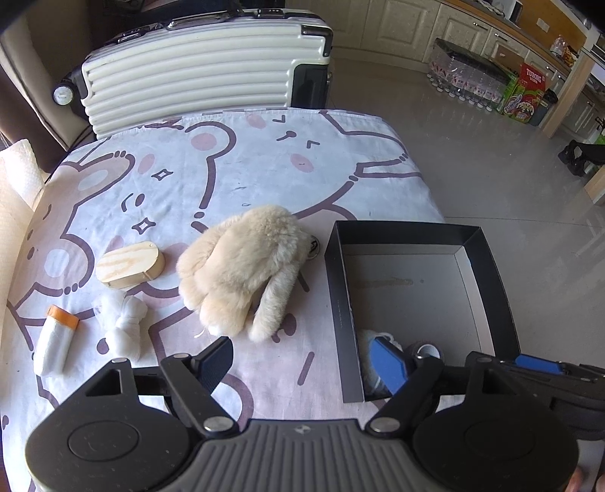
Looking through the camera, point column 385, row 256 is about 34.9 cm away.
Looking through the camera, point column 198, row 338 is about 28.7 cm away.
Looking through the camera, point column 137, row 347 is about 25.8 cm away.
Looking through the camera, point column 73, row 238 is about 32.9 cm away.
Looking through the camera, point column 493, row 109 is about 104.0 cm away.
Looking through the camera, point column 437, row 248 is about 35.2 cm away.
